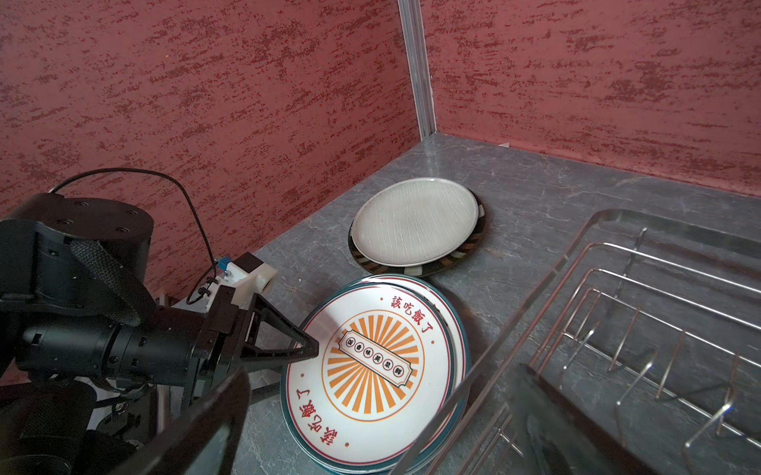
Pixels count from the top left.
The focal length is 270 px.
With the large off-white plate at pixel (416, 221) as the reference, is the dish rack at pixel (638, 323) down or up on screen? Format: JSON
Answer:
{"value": "down"}
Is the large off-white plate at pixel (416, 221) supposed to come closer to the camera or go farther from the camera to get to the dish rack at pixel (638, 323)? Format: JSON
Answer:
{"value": "closer"}
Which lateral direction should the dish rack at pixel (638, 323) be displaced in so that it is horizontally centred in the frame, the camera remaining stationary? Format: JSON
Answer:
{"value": "left"}
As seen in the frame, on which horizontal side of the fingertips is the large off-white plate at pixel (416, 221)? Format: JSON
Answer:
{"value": "right"}
